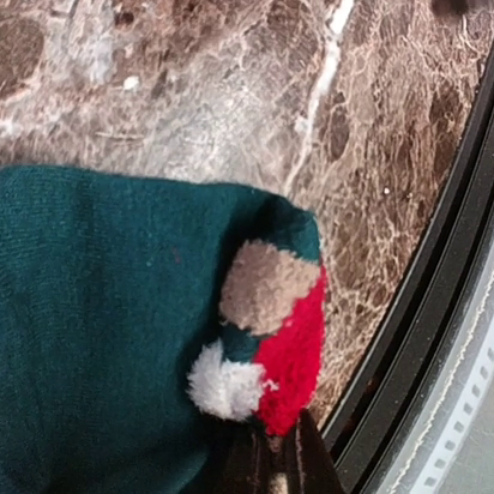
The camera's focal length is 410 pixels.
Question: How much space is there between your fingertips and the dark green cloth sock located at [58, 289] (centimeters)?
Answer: 6.0cm

